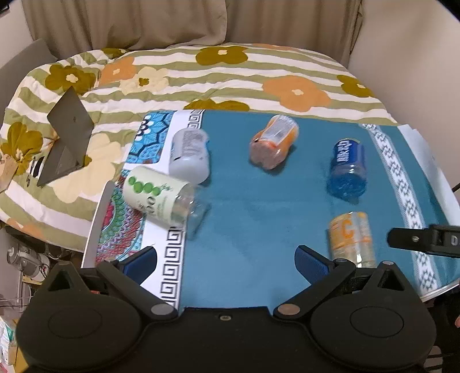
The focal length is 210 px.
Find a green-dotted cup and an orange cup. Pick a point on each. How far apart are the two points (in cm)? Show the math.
Green-dotted cup: pixel (161, 198), depth ≈ 25.3 cm
Orange cup: pixel (273, 141), depth ≈ 30.3 cm
Difference across the image ≈ 17.2 cm
Depth difference = 30.3 − 25.3 = 5.0 cm
Total distance = √(difference across the image² + depth difference²) = √(17.2² + 5.0²) = 17.9 cm
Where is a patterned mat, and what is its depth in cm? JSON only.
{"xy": [121, 229], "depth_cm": 28.8}
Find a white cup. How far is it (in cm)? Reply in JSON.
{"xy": [188, 155], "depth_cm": 28.8}
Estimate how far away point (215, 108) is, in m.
0.735
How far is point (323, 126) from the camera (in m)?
0.414
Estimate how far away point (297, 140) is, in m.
0.384
